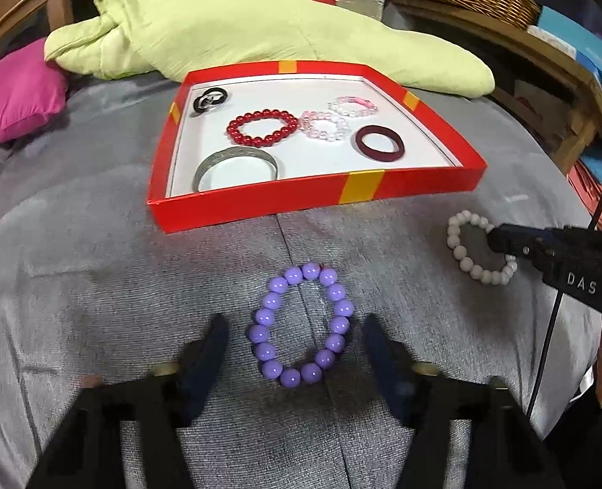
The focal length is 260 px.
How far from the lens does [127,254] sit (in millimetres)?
140

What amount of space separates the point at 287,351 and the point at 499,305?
143 millimetres

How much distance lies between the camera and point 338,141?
21.8 centimetres

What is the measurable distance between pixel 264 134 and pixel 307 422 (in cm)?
21.9

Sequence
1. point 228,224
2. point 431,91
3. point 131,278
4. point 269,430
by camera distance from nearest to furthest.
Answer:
point 269,430 < point 131,278 < point 228,224 < point 431,91

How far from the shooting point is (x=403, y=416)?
0.065 m

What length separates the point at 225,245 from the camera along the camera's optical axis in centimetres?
15.1

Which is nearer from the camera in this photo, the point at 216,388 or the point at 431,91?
the point at 216,388

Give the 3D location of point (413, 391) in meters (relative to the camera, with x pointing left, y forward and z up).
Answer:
(-0.036, 0.068, -0.046)

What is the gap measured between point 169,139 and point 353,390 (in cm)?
22.6

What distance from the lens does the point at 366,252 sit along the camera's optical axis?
6.05 inches

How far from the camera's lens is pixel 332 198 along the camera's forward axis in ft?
0.554

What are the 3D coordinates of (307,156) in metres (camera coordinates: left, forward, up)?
(-0.006, 0.202, 0.071)

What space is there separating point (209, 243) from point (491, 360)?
7.43 inches

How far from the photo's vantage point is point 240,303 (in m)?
0.130

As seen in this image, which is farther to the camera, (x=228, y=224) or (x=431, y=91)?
(x=431, y=91)

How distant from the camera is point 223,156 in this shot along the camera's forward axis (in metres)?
0.194

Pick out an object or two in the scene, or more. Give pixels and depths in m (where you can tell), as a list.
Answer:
- purple bead bracelet (301, 327)
- pink cushion (3, 95)
- tray (314, 201): 0.167 m
- light green quilt (249, 30): 0.280 m
